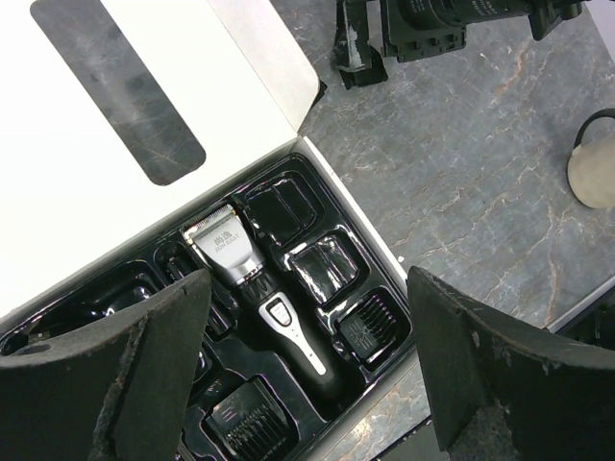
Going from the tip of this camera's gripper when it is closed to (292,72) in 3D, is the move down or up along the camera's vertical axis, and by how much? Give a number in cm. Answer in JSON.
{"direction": "up", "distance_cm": 13.4}

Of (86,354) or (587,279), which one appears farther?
(587,279)

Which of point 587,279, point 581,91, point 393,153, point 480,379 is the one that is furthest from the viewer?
point 581,91

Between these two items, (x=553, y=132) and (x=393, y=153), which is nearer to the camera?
(x=393, y=153)

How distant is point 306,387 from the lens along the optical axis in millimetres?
289

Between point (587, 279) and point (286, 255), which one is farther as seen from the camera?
point (587, 279)

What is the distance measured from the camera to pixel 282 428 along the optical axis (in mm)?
278

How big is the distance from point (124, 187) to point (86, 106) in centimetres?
6.2

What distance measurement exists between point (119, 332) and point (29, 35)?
269 mm

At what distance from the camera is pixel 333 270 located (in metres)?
0.310

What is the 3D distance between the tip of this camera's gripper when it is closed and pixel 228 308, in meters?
0.151

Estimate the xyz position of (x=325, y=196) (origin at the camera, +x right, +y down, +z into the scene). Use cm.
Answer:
(1.0, -2.9, 31.0)

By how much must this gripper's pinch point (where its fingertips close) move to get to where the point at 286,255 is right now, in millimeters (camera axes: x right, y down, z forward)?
(-19, 0, 150)

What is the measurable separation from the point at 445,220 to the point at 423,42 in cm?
18.2

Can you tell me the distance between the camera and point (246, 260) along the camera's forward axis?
0.290 metres

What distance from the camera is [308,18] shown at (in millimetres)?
396

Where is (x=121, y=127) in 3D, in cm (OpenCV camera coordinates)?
(-16.5, -9.0, 32.1)

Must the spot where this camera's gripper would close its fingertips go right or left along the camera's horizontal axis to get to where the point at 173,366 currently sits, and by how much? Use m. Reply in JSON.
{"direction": "left", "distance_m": 0.039}

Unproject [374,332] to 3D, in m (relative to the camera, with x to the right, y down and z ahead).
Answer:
(0.051, 0.084, 0.314)

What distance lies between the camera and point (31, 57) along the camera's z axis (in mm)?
249

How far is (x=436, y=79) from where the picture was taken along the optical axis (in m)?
0.437

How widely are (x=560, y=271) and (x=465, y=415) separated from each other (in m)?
0.442

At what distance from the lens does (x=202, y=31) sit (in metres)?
0.290

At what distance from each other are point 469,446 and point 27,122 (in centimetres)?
29.9

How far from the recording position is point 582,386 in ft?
0.176

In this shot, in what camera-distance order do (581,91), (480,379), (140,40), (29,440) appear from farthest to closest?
(581,91) → (140,40) → (480,379) → (29,440)

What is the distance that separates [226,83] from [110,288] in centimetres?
17.5
